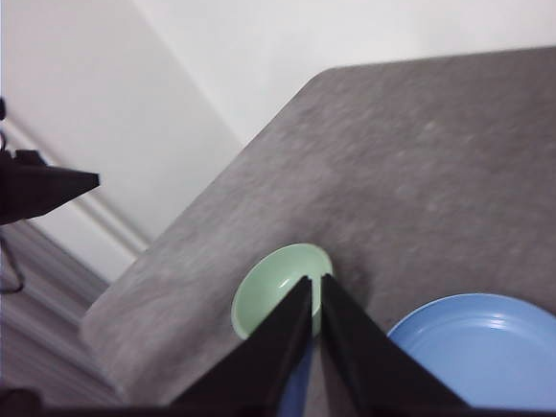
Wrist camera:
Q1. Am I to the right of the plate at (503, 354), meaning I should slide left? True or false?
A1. False

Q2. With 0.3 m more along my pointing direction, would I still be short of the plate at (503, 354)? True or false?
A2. False

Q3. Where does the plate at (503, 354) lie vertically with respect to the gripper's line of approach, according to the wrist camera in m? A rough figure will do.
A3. down: 0.21

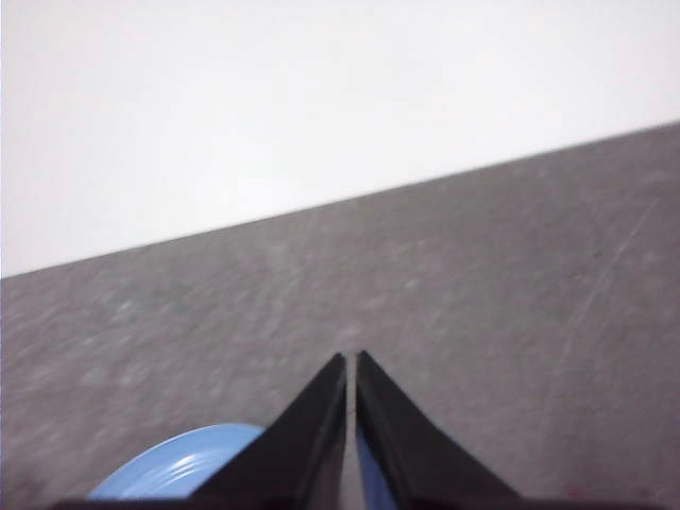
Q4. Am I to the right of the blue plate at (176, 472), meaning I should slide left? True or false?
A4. True

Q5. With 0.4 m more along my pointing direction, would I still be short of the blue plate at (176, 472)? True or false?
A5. False

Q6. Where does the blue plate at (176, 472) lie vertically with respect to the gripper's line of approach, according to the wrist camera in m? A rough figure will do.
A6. down: 0.22

